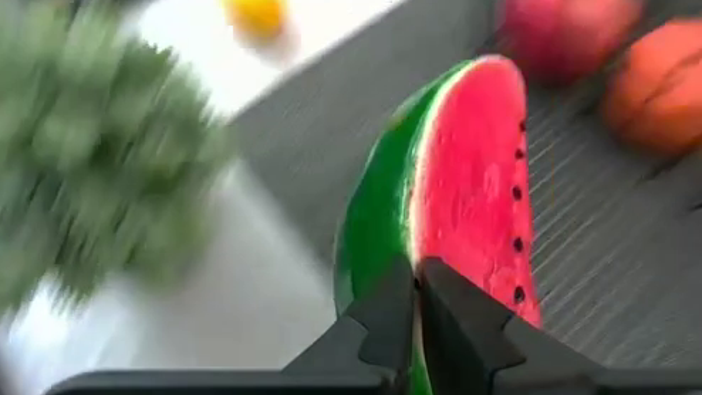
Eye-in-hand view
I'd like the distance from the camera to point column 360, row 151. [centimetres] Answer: 29.9 centimetres
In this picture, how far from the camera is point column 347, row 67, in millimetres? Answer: 324 millimetres
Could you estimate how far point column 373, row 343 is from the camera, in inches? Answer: 2.5 inches
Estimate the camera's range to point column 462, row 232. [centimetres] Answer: 11.6 centimetres
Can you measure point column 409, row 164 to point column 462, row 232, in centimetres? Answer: 2.6 centimetres
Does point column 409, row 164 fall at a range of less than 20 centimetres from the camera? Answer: Yes
